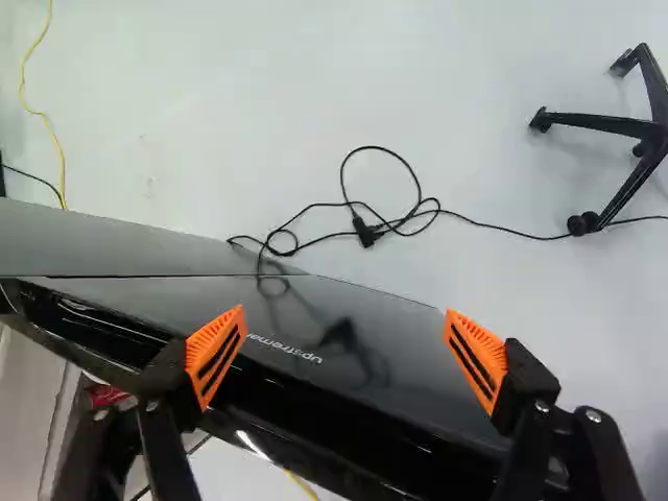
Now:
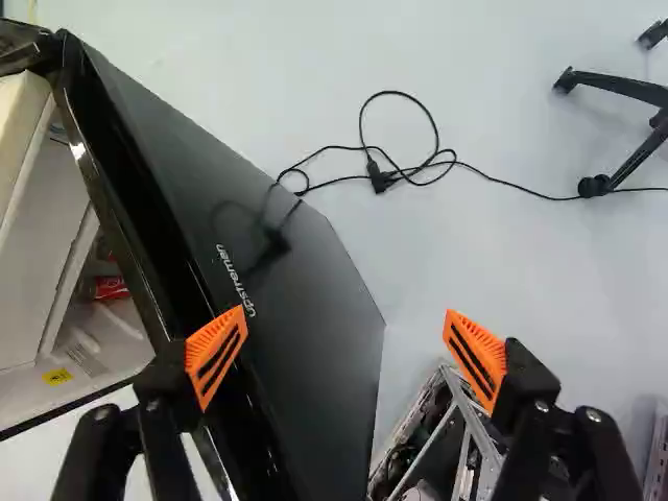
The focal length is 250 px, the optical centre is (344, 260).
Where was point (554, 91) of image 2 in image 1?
[530, 131]
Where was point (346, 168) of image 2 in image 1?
[332, 225]
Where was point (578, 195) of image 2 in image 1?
[569, 233]
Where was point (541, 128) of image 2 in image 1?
[521, 170]
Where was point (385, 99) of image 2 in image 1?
[364, 154]
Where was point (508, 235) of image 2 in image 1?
[502, 279]
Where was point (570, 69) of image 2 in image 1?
[543, 109]
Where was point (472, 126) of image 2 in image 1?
[452, 174]
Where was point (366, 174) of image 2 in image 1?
[353, 230]
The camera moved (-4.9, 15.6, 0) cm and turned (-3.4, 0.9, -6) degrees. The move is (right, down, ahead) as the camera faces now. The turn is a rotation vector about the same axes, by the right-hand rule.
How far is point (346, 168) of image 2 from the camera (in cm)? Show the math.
In image 1: (332, 225)
Lens distortion: small
Corrected for the turn = (332, 225) rotated by (3.4, -0.9, 6) degrees = (332, 208)
Shift in y = 208 - 168 = 40 px
Pixels from centre = 208 - 260 = -52 px
Depth = (focal length * move down - pixels from centre * move ahead) / shift = (250 * 15.6 - (-52) * 0) / 40 = (3900 - 0) / 40 = 3900 / 40 = 97.5 cm
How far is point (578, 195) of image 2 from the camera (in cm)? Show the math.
In image 1: (569, 233)
Lens distortion: small
Corrected for the turn = (569, 233) rotated by (3.4, -0.9, 6) degrees = (566, 242)
Shift in y = 242 - 195 = 47 px
Pixels from centre = 242 - 260 = -18 px
Depth = (focal length * move down - pixels from centre * move ahead) / shift = (250 * 15.6 - (-18) * 0) / 47 = (3900 - 0) / 47 = 3900 / 47 = 83.0 cm
